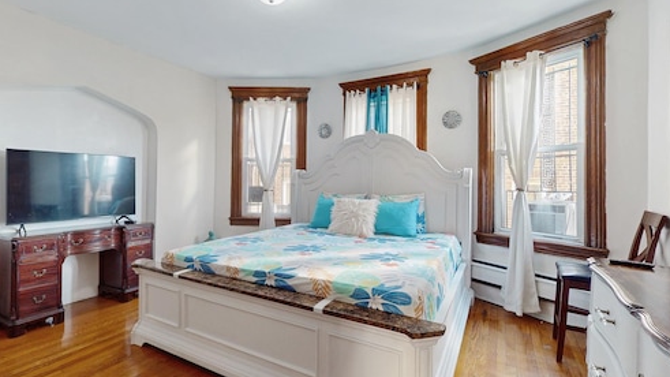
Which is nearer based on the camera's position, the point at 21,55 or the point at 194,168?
the point at 21,55

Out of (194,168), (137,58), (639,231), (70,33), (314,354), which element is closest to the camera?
(314,354)

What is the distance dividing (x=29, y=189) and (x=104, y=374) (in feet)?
5.93

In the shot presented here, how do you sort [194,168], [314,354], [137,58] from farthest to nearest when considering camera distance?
[194,168], [137,58], [314,354]

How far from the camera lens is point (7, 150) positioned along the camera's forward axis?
273 cm

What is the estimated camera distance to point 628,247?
2.94 m

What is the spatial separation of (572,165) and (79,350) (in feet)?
13.6

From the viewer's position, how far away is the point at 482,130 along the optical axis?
3.81m

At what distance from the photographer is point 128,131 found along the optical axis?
12.8 feet

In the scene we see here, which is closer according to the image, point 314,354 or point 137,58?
point 314,354

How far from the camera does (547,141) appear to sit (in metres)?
3.42

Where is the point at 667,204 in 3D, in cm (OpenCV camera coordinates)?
(201, 9, 240)

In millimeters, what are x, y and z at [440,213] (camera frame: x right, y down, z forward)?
(1046, 255, 3794)

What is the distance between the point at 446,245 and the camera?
10.2 feet

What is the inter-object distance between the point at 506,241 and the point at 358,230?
1.42 m

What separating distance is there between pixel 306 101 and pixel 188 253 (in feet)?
9.60

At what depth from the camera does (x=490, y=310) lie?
11.6ft

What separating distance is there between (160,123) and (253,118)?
1194 millimetres

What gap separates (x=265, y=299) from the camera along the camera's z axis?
6.63ft

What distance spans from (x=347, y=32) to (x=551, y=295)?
2.93 m

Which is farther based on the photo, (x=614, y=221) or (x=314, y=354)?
(x=614, y=221)

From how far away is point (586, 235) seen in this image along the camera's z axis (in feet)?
10.3

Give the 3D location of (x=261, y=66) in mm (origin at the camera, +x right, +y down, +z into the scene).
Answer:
(-913, -1487, 4339)
